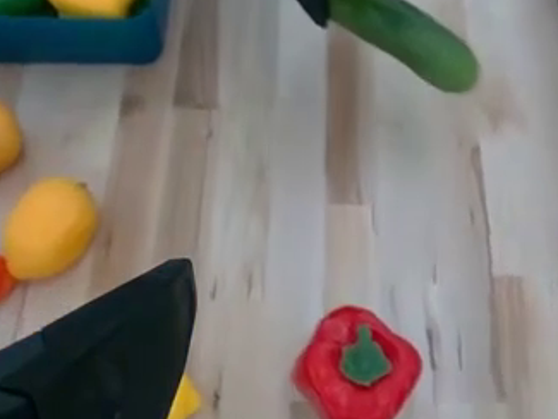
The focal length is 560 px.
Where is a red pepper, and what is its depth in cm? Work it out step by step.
Position in the image: (361, 368)
Opposite edges: (311, 338), (401, 410)
Size in the image = √((401 - 311)² + (410 - 338)²) = 115 px
True size ≈ 6.7 cm
Depth = focal length × true size / size in the image = 560 × 6.7 / 115 = 32.6 cm
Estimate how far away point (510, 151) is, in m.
0.47
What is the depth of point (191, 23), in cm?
51.2
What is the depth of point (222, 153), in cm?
46.2
